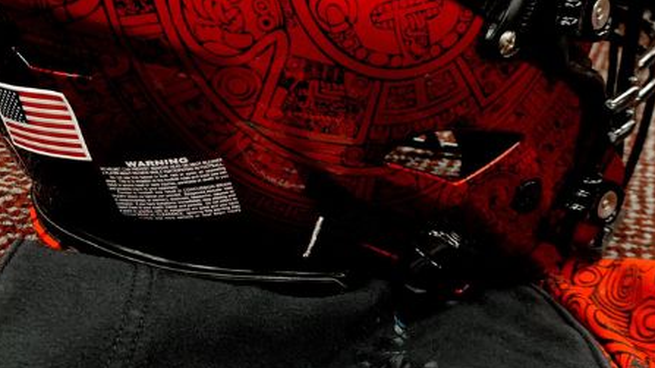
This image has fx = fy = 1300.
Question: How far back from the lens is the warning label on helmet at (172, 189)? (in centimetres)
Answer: 44.9

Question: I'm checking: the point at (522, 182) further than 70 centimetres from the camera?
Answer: No

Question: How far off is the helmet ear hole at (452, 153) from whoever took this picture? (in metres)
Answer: 0.509

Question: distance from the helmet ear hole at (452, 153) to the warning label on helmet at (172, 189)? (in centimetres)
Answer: 11.7

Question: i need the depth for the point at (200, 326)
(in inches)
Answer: 16.7

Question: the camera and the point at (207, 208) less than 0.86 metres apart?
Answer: Yes

